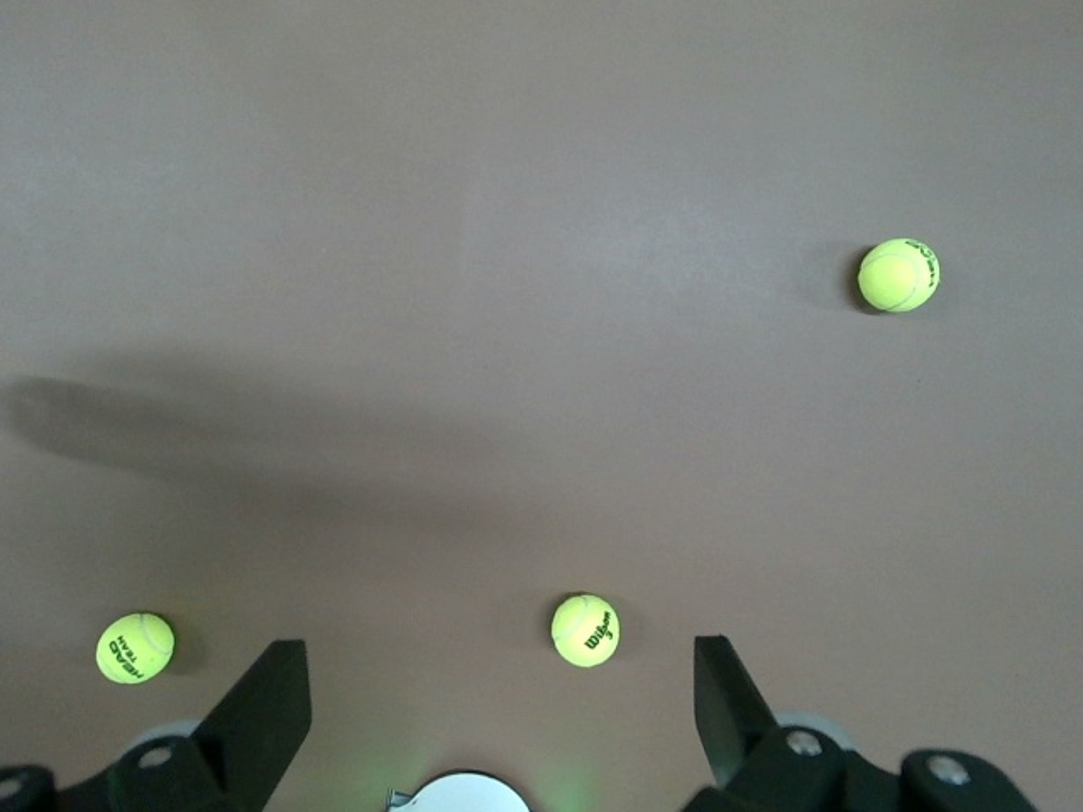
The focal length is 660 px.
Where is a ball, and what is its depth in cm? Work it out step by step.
Location: (901, 269)
Opposite edges: (873, 249), (925, 301)
Span in the image = √((925 - 873)² + (301 - 249)²) = 74 px
Real span ≈ 6.5 cm
Depth = focal length × real span / span in the image = 660 × 6.5 / 74 = 58.0 cm
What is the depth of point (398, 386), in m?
0.66
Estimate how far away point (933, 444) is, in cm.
66.3
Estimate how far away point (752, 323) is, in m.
0.65
